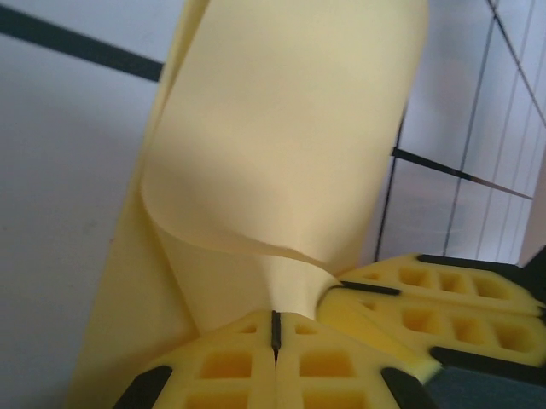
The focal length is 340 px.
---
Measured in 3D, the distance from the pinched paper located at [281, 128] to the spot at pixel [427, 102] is 101mm.
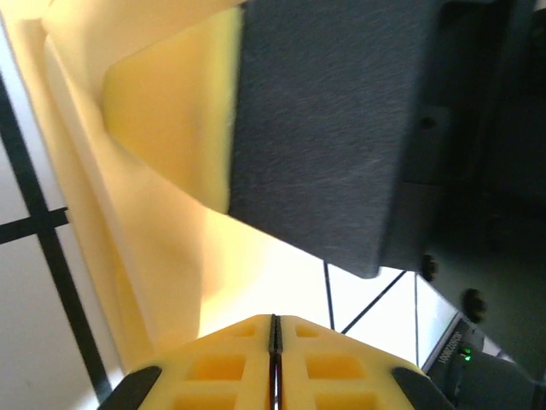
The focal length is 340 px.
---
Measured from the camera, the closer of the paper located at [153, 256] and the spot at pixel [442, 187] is the spot at pixel [442, 187].
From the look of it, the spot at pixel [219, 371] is 72mm from the camera.
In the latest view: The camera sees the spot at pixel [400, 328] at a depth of 232mm.
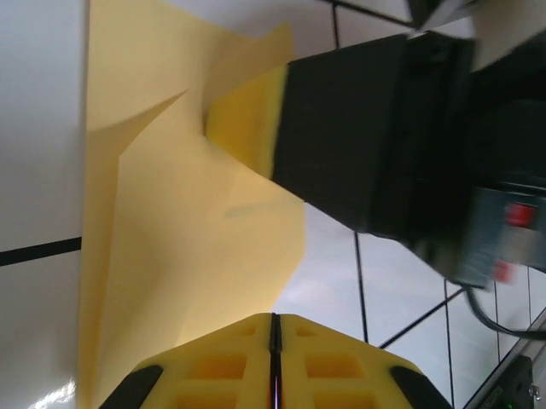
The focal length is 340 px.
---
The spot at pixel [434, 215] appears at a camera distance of 96mm.
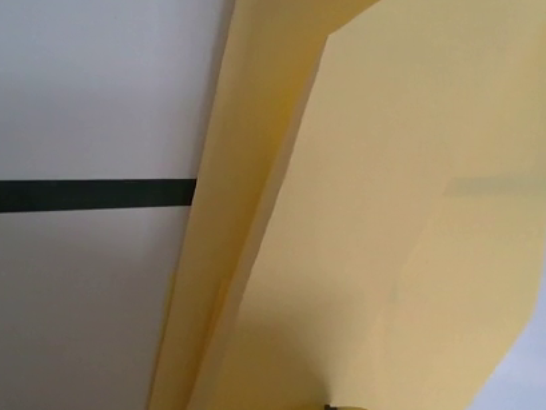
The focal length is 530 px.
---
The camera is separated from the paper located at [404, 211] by 98mm.
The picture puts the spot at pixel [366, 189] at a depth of 91mm.
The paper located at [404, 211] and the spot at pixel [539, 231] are 52mm apart.
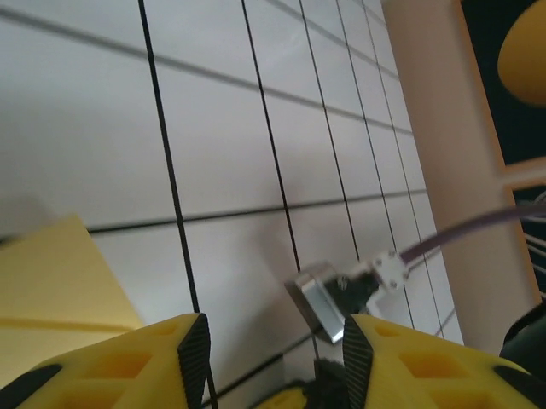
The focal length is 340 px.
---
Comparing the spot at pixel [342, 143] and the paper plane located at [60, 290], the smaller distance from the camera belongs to the paper plane located at [60, 290].
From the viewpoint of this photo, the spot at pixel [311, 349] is 256mm away.
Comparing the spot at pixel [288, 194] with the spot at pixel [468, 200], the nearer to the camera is the spot at pixel [288, 194].
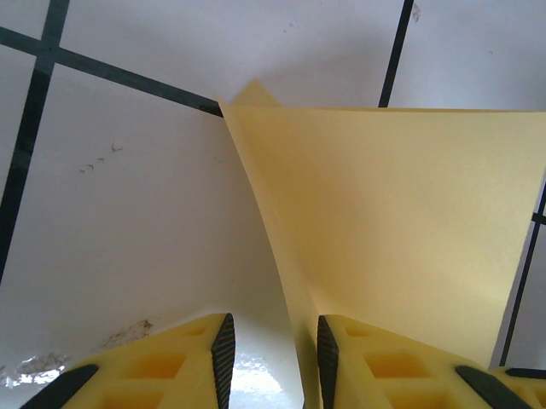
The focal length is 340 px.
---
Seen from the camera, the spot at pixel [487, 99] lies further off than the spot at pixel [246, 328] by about 28mm.
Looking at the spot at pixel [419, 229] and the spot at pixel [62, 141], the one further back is the spot at pixel [419, 229].
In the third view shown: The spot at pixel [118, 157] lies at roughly 112mm from the camera.
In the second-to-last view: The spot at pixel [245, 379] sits 203mm from the camera.
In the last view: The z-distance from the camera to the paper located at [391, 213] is 122mm.
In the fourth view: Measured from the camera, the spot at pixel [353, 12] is 95mm away.
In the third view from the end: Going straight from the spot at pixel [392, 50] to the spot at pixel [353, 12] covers 10mm.
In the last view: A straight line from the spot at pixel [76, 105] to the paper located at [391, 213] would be 104mm long.
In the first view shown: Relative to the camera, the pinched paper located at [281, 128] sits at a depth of 91mm.
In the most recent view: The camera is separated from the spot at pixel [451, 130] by 129mm.
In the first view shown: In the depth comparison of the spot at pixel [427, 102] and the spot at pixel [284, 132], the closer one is the spot at pixel [284, 132].
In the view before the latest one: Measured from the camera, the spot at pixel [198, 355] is 85mm away.
